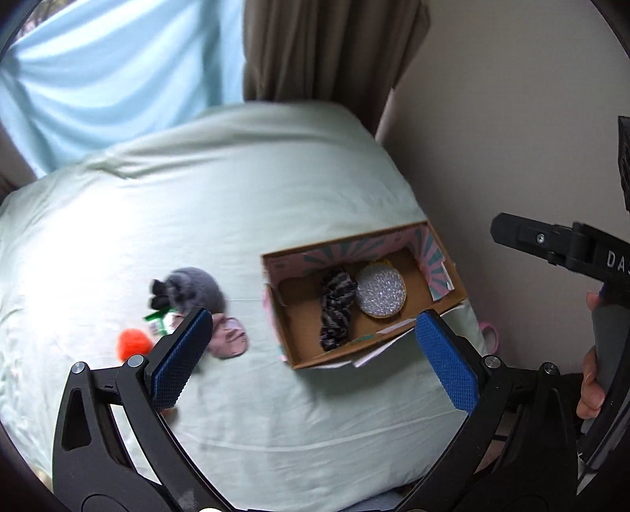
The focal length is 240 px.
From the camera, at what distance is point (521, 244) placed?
107 millimetres

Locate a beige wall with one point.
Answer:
(512, 118)

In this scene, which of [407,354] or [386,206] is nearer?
[407,354]

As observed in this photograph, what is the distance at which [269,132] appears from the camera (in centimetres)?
52.4

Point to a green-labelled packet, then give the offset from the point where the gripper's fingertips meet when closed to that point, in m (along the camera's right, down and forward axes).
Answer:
[160,321], offset (-0.234, 0.080, 0.171)

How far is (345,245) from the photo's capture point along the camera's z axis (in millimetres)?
344

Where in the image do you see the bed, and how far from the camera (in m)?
(236, 197), 0.444 m

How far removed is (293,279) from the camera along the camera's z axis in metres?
0.372

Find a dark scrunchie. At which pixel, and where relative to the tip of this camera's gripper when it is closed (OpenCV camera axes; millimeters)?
(335, 311), offset (31, 59, 208)

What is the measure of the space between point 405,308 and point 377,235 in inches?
5.41

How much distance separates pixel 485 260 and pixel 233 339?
58.7 cm

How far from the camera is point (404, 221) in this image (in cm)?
47.7

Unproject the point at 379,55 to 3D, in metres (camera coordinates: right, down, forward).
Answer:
(0.209, -0.605, 0.569)

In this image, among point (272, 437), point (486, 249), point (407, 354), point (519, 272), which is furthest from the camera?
point (486, 249)

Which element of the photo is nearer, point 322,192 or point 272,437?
point 272,437

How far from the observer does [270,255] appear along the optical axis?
1.000 ft

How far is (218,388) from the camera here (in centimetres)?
27.4

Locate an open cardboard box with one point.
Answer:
[291,339]

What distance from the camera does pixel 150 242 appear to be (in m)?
0.365

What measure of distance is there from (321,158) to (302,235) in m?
0.214

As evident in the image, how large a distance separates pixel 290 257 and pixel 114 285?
0.320 meters

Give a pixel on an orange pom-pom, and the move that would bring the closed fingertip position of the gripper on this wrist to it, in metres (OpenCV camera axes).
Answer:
(134, 344), offset (-0.260, 0.107, 0.127)

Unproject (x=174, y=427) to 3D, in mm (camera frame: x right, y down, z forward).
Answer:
(-199, 259, 227)
